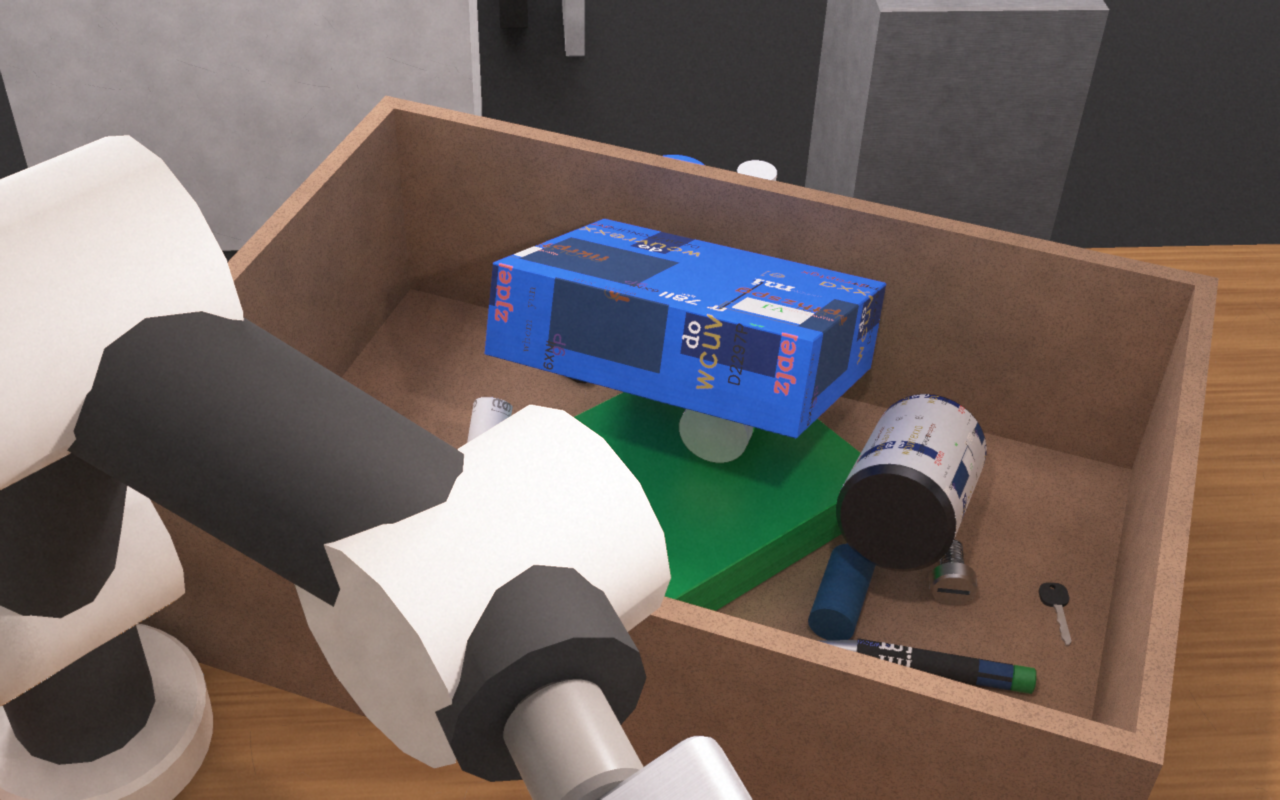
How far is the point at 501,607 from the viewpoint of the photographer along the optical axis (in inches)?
21.65

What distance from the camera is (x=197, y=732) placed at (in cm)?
86.8

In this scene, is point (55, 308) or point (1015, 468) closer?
point (55, 308)

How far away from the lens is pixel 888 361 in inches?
43.45

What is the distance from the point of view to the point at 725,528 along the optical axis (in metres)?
0.978

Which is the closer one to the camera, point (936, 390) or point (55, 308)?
point (55, 308)

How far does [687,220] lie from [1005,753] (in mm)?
483

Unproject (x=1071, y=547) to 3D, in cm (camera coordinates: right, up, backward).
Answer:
(29.4, -10.0, -103.2)

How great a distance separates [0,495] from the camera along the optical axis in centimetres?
62.6

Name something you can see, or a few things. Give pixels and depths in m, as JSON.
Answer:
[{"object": "marker", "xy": [948, 665], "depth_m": 0.934}, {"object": "box", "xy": [686, 323], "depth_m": 0.886}]

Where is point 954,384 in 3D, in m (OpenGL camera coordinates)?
(0.228, 0.011, -1.096)

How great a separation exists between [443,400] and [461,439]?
45 mm

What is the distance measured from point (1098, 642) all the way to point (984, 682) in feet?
0.301

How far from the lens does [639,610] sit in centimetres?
61.2

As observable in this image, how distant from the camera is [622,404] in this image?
1065 millimetres

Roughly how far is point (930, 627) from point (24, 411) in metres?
0.618

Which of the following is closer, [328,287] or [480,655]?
[480,655]

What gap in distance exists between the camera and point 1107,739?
0.712m
